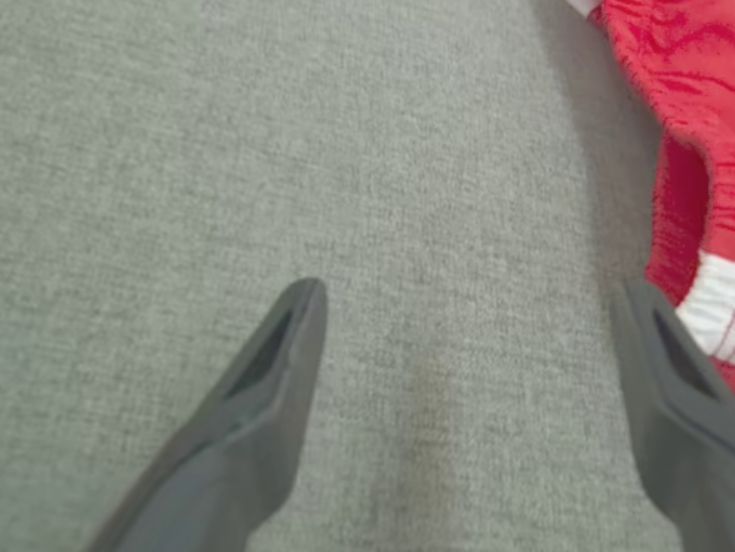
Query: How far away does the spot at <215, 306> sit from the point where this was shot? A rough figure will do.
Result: 14 cm
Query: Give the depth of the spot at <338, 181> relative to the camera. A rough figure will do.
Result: 17 cm
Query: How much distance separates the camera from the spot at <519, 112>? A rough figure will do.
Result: 20 cm
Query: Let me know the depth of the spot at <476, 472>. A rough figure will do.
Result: 14 cm
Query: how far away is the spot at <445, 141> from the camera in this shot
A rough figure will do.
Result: 19 cm
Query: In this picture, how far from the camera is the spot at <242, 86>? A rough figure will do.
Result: 18 cm
